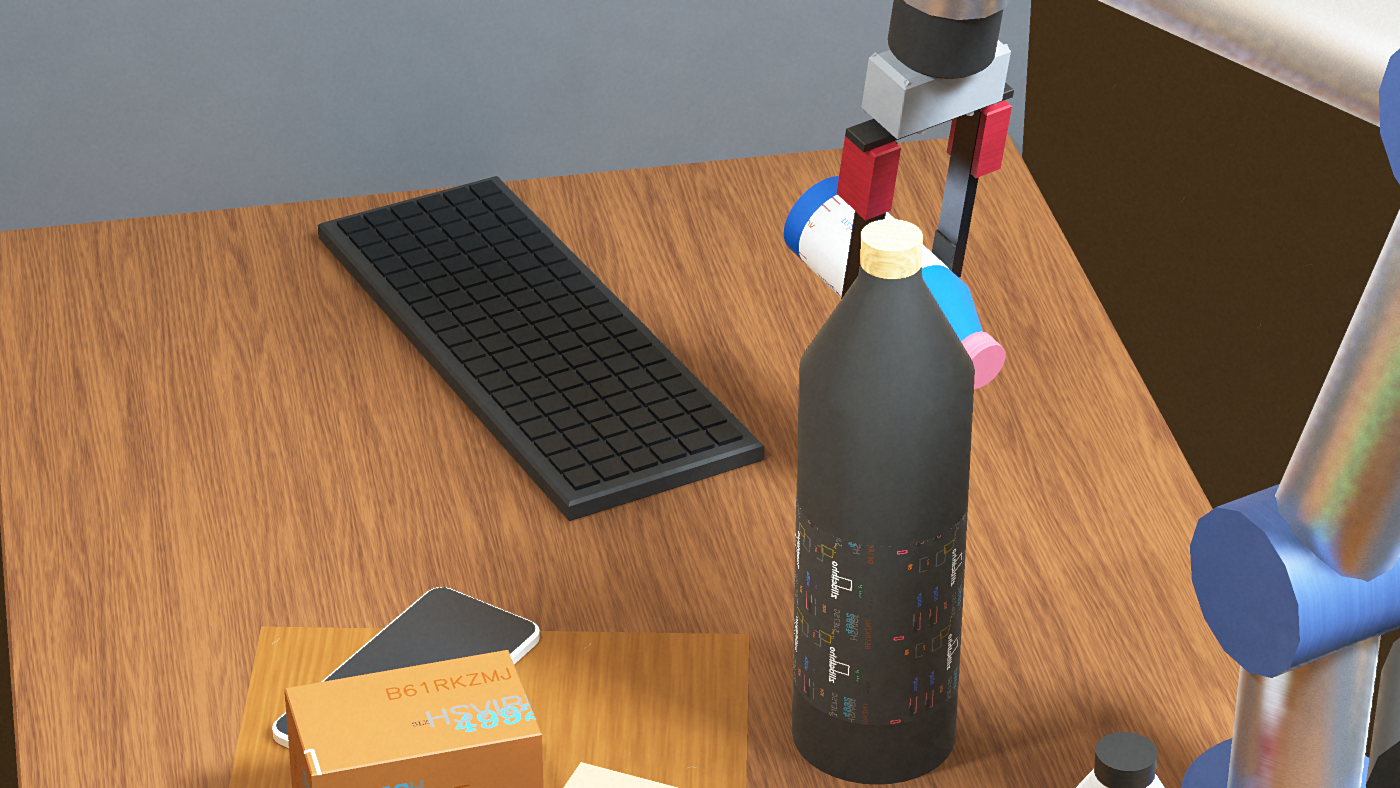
Measured from the camera, the bottle at x=881, y=523 is 1.83 meters away.
The distance between the lens and pixel x=979, y=285 is 2.33 meters.
From the viewpoint of this photo, pixel x=345, y=235 is 2.36 meters away.
The bottle at x=881, y=523 and the keyboard at x=539, y=347 are 0.46 meters apart.
Pixel x=354, y=274 is at a depth of 2.33 meters.
Pixel x=459, y=662 lies at roughly 1.88 meters from the camera.
